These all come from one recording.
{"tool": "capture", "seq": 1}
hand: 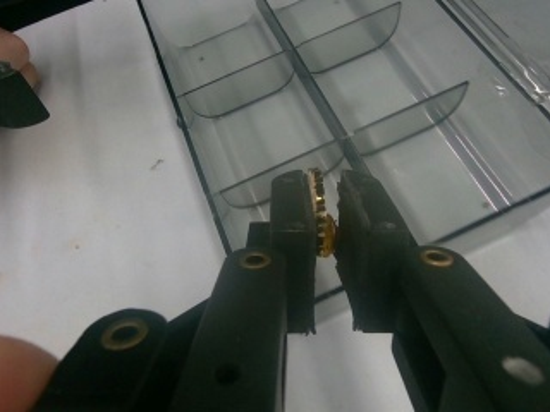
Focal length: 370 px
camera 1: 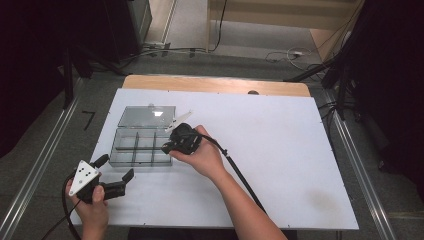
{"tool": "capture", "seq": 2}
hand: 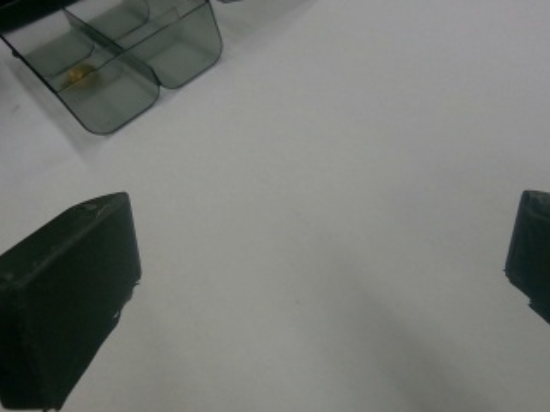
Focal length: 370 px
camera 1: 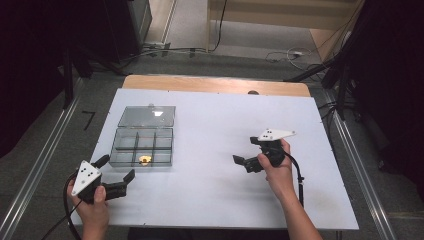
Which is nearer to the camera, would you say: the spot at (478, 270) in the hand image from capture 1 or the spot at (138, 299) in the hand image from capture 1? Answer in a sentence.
The spot at (478, 270) in the hand image from capture 1 and the spot at (138, 299) in the hand image from capture 1 differ in depth, and the closer of them is the spot at (478, 270) in the hand image from capture 1.

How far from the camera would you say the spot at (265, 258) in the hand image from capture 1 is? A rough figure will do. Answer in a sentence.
The range from the camera to the spot at (265, 258) in the hand image from capture 1 is 8 centimetres.

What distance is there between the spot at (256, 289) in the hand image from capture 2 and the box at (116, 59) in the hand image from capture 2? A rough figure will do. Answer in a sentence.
The spot at (256, 289) in the hand image from capture 2 and the box at (116, 59) in the hand image from capture 2 are 18 centimetres apart.

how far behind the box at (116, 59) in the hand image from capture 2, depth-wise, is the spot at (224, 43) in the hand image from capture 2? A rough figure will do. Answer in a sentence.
How much farther the spot at (224, 43) in the hand image from capture 2 is than the box at (116, 59) in the hand image from capture 2 from the camera: 7 centimetres.

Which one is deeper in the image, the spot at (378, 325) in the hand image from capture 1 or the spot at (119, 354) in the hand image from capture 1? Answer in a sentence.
Comparing how far the spot at (119, 354) in the hand image from capture 1 and the spot at (378, 325) in the hand image from capture 1 are from the camera, the farther is the spot at (378, 325) in the hand image from capture 1.

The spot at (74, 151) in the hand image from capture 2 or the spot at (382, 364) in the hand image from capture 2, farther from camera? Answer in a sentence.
Of the spot at (74, 151) in the hand image from capture 2 and the spot at (382, 364) in the hand image from capture 2, the one farther from the camera is the spot at (74, 151) in the hand image from capture 2.

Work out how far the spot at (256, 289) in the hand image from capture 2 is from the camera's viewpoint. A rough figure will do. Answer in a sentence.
The distance between the lens and the spot at (256, 289) in the hand image from capture 2 is 18 centimetres.

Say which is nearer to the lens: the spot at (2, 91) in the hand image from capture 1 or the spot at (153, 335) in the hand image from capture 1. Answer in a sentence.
Looking at the spot at (2, 91) in the hand image from capture 1 and the spot at (153, 335) in the hand image from capture 1, the camera sits closer to the spot at (153, 335) in the hand image from capture 1.

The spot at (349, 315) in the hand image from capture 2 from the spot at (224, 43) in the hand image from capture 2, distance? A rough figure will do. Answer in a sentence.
The straight-line distance between the spot at (349, 315) in the hand image from capture 2 and the spot at (224, 43) in the hand image from capture 2 is 25 centimetres.

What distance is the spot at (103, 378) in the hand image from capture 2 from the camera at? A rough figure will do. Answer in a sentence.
The camera sees the spot at (103, 378) in the hand image from capture 2 at a depth of 17 centimetres.

